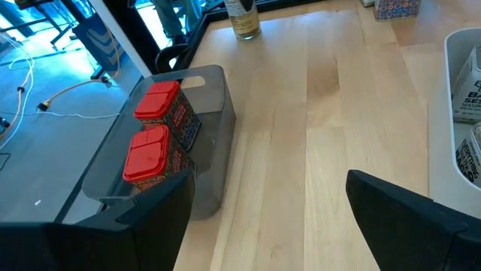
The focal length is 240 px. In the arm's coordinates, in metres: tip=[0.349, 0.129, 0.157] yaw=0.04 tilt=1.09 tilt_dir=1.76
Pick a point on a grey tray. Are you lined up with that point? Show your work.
Grey tray: pixel (204, 143)
Where the gripper would land if lowered vertically: (304, 268)
Gap right in the picture ~ -0.118 m
Gap up in the picture ~ 0.176 m
Picture right, in the arm's axes = (cos(yaw), sin(yaw)) = (cos(0.04), sin(0.04)) = (0.999, 0.040)
Picture up, in the arm's axes = (-sin(yaw), cos(yaw)) = (-0.040, 0.999)
Move = gap right * picture right + gap up * picture up = -0.118 * (0.999, 0.040) + 0.176 * (-0.040, 0.999) = (-0.125, 0.171) m
New position = tip + move = (0.349, 0.129) + (-0.125, 0.171) = (0.224, 0.300) m
Length of the move = sqrt((-0.125)**2 + 0.171**2) = 0.212 m
Lined up (within 0.02 m)? 0.212 >= 0.02, so no
